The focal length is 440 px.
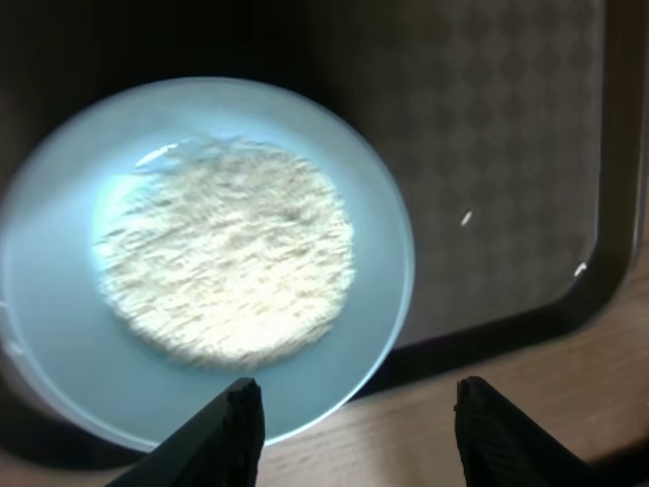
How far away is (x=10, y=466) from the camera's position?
0.562 ft

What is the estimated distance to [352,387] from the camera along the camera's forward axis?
0.498 ft

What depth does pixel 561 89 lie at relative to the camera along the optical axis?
19.2 cm

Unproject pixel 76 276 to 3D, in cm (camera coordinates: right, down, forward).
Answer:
(-8.4, 1.1, 15.5)

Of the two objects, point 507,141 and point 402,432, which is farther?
point 402,432

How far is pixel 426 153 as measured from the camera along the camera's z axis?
7.35 inches

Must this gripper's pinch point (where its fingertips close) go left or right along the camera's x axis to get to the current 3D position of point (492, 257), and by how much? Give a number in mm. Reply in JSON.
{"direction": "right", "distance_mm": 76}

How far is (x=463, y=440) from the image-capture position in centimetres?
8.7

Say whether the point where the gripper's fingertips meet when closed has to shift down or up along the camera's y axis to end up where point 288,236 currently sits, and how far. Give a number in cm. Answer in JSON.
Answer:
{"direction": "up", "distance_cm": 3.7}

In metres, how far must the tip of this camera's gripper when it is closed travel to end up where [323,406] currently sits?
0.06

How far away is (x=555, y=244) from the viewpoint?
0.701 feet

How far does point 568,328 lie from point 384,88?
0.15 meters

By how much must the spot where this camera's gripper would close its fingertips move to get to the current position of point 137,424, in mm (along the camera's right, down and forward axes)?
(-65, 23, 48)

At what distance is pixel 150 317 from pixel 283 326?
0.05 metres

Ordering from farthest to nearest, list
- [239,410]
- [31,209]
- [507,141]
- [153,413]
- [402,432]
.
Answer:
[402,432]
[507,141]
[153,413]
[31,209]
[239,410]

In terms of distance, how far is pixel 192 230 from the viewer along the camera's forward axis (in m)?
0.16

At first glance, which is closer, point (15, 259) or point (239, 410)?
point (239, 410)

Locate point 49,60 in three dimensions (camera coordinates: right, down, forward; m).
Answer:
(-0.091, -0.061, 0.151)

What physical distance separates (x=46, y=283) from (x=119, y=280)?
0.085ft

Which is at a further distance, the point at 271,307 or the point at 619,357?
the point at 619,357

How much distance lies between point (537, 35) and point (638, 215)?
0.10m

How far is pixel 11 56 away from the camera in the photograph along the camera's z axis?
149mm

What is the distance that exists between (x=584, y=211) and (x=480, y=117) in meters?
0.08

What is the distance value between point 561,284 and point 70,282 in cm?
22.0

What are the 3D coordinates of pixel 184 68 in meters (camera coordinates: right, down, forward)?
(-0.050, -0.062, 0.159)

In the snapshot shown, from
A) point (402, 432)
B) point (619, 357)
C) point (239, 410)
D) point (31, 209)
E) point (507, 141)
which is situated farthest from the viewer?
point (619, 357)

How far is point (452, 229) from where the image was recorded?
7.82 inches
